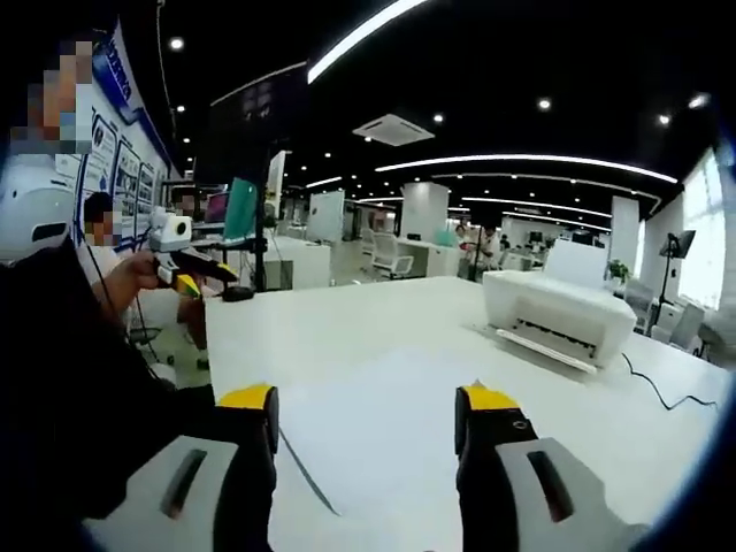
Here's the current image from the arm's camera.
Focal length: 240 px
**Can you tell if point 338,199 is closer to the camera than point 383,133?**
Yes.

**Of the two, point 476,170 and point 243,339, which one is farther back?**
Point 476,170.

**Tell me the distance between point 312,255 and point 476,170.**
4.53 m.

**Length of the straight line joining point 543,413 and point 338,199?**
2.74 m.

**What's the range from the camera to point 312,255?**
2.24 m.

